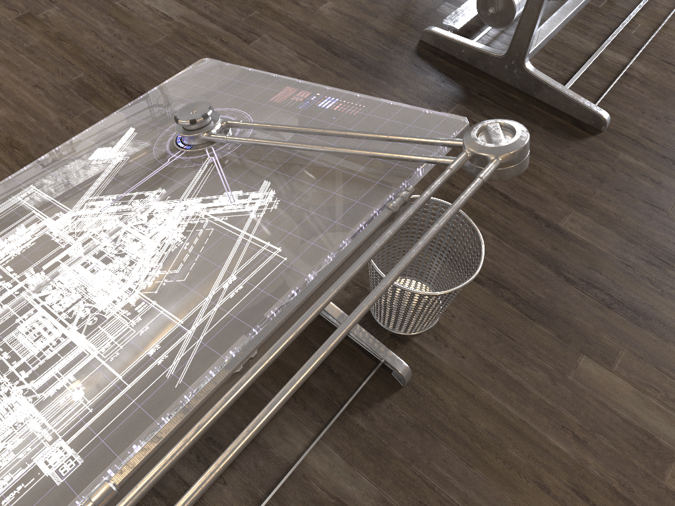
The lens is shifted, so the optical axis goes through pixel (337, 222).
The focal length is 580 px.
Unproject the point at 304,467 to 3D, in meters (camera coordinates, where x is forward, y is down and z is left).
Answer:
(1.65, 0.69, 0.09)

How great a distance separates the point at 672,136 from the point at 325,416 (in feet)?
6.50

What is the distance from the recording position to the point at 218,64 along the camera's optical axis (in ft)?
5.58

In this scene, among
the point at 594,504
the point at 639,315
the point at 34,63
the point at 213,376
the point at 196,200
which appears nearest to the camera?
the point at 213,376

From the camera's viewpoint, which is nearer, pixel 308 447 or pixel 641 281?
pixel 308 447

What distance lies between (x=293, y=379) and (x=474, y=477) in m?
1.14

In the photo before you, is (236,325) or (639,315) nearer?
(236,325)

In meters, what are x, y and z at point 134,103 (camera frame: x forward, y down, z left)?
(1.61, -0.33, 0.56)

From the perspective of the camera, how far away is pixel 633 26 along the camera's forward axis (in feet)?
10.1

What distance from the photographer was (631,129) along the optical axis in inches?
102

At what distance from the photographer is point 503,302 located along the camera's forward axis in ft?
6.63

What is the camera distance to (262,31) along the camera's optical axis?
289cm

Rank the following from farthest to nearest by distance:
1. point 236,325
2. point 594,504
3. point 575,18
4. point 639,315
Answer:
point 575,18 > point 639,315 > point 594,504 > point 236,325

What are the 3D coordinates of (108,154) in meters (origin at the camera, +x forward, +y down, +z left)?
(1.42, -0.17, 0.56)

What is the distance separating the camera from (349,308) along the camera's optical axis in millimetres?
1971

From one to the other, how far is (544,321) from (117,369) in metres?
1.51

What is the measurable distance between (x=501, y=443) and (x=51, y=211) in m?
1.38

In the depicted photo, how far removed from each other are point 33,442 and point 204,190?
57cm

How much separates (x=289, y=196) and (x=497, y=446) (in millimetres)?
1071

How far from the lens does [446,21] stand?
290cm

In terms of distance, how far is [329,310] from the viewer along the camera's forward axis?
1846 mm

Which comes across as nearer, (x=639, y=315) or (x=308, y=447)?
(x=308, y=447)

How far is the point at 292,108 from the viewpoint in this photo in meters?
1.42
